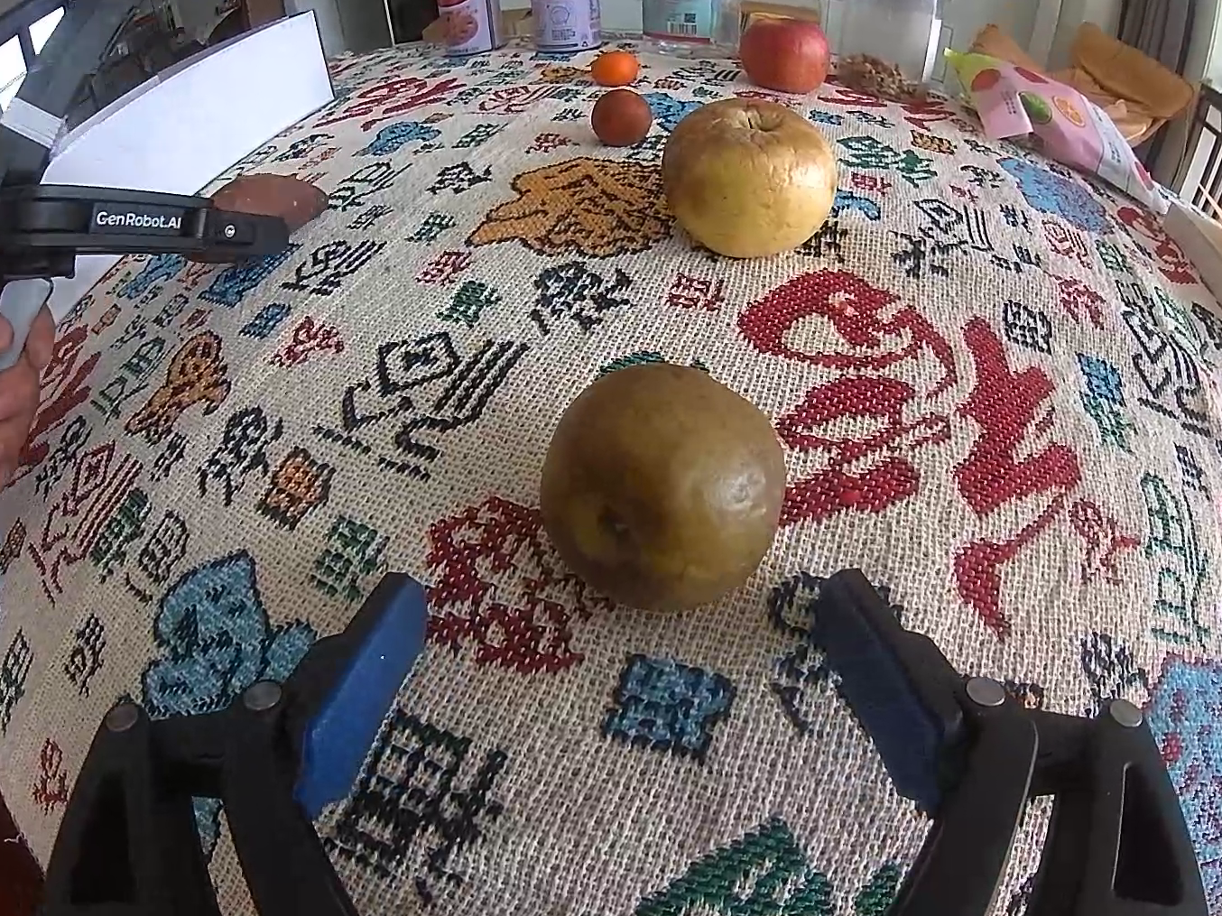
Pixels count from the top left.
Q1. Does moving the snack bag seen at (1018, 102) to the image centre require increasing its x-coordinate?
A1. No

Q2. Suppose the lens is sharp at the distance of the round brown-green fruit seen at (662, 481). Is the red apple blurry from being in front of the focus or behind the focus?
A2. Behind the focus

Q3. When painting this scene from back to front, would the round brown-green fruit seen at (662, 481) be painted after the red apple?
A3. Yes

